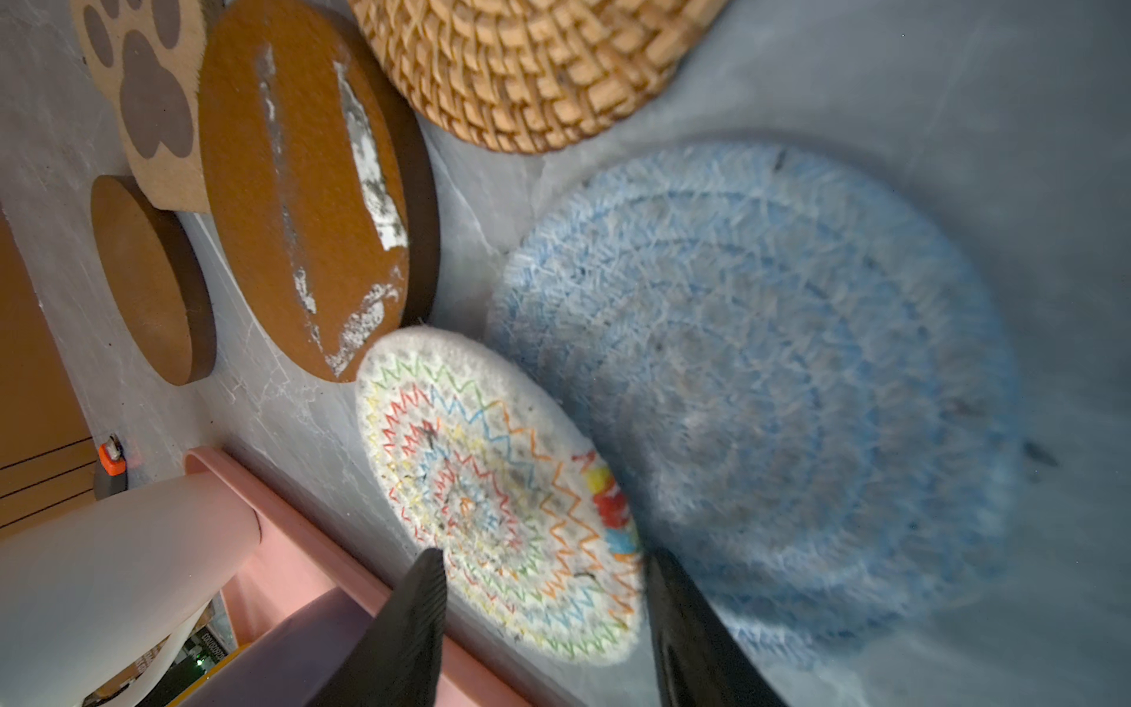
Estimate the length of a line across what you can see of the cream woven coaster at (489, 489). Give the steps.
Real size ≈ 10.0 cm
Edges: (382, 341), (630, 653)
Size in the image = √((630 − 382)² + (653 − 341)²) = 399 px
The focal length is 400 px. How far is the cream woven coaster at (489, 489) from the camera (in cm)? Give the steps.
Depth = focal length × real size / size in the image = 400 × 10.0 / 399 = 10.0 cm
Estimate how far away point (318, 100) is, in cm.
10.6
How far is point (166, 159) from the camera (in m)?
0.171
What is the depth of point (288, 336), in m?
0.149
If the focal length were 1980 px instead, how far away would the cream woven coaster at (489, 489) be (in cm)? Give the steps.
Depth = focal length × real size / size in the image = 1980 × 10.0 / 399 = 49.6 cm
